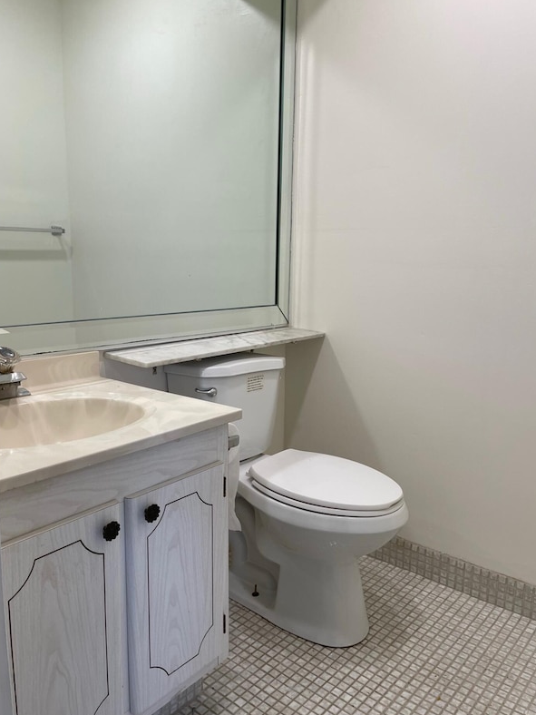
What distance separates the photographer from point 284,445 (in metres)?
2.42

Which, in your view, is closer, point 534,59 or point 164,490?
point 164,490

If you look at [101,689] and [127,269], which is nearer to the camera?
[101,689]

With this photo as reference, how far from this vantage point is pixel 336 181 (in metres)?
2.06

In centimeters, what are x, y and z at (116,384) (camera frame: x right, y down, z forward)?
(-42, 7, 155)

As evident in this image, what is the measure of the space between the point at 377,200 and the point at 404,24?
550 millimetres

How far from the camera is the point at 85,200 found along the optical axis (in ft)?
6.89

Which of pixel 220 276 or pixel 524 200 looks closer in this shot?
pixel 524 200

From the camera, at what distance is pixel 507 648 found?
1694mm

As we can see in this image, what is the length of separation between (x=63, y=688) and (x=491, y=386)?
56.2 inches

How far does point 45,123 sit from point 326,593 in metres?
1.85

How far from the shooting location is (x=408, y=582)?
203cm

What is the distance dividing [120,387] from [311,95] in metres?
1.33

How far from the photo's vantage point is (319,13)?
80.1 inches

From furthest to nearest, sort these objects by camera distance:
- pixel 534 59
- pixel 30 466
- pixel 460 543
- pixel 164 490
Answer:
1. pixel 460 543
2. pixel 534 59
3. pixel 164 490
4. pixel 30 466

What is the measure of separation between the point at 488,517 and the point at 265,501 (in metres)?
0.78

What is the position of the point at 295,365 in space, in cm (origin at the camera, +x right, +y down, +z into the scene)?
(11, 3, 230)

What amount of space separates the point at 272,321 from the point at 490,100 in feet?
3.47

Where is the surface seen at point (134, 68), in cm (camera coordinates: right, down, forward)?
(-48, -105, 205)

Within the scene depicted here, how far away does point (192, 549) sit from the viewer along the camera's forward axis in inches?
49.6

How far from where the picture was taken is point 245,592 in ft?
6.20

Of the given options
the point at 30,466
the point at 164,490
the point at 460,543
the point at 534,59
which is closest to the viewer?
the point at 30,466

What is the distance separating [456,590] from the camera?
1985 millimetres
